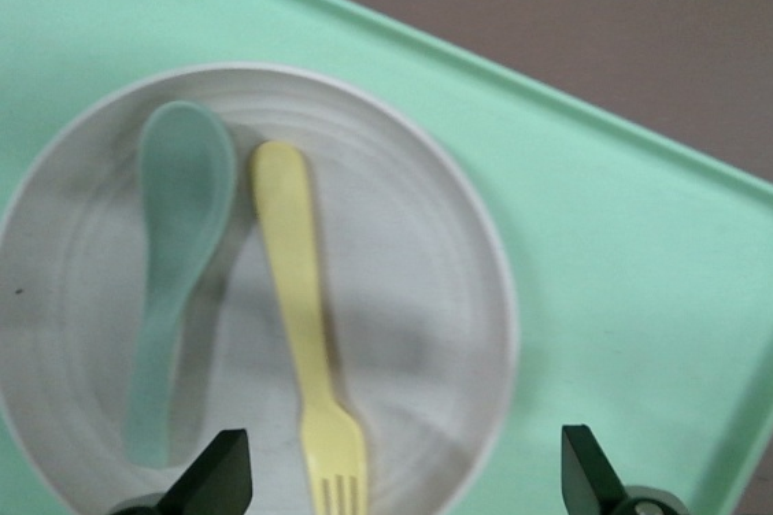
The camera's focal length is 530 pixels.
The fork at (309, 326) lies to the gripper's left.
In the gripper's camera frame, the direction toward the fork at (309, 326) is up.
The approach depth from the fingertips to the fork at (309, 326) is about 5.2 centimeters.
